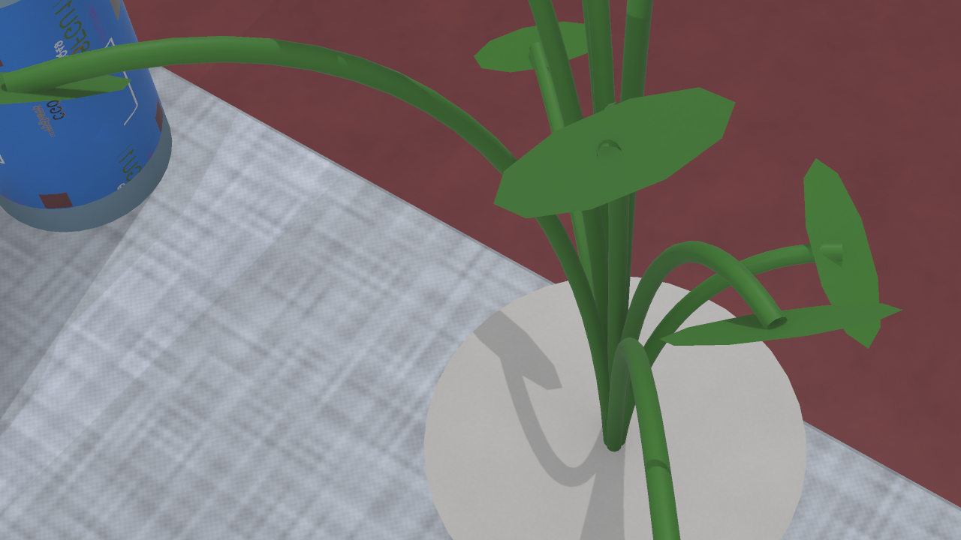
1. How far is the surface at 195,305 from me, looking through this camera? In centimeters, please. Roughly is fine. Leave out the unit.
56
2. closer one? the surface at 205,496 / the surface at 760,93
surface at 205,496
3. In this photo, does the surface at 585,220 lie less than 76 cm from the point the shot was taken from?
yes
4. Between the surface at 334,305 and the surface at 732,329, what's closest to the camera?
surface at 732,329
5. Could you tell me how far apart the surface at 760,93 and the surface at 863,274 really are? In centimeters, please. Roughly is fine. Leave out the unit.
141
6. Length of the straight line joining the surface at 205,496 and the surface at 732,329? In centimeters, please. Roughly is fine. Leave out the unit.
29
